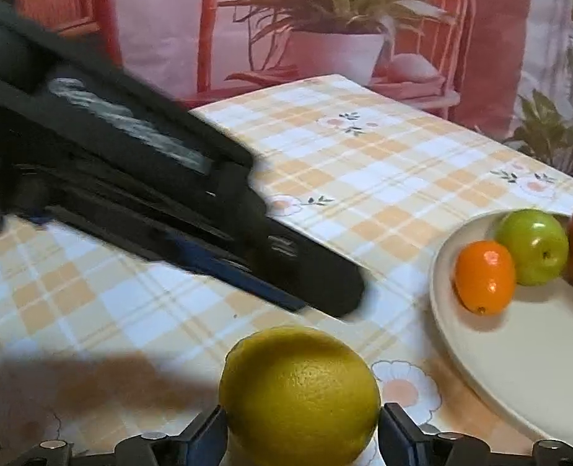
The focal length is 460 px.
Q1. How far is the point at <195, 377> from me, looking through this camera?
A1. 212 mm

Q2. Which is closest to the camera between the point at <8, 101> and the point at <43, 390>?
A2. The point at <8, 101>

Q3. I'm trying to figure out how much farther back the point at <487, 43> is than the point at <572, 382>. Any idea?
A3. 476 mm

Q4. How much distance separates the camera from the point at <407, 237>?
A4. 305 mm

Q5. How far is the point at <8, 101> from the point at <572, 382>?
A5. 252 mm

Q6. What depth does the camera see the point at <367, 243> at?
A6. 299 mm

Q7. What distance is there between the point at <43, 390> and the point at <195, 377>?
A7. 83 mm

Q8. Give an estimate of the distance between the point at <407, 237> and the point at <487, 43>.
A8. 549 mm

